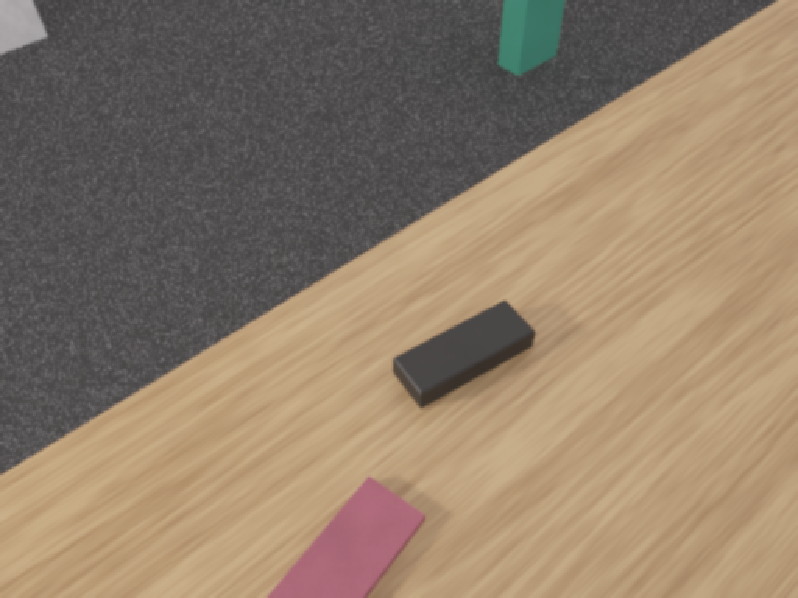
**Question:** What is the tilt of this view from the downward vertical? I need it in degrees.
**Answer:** 40°

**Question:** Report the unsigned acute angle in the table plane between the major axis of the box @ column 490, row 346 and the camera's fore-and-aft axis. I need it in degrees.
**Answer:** 59°

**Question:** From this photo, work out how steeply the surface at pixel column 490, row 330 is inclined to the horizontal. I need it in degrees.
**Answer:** 0°

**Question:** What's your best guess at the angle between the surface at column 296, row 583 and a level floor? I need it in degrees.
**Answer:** 0°

